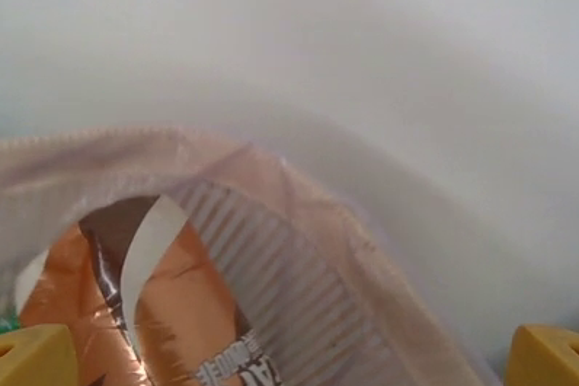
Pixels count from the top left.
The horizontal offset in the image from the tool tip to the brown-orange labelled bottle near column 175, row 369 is 3.2 cm left.
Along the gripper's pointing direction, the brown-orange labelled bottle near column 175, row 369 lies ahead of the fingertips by 4.4 cm.
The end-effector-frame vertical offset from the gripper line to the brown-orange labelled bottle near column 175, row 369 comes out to 5.4 cm down.
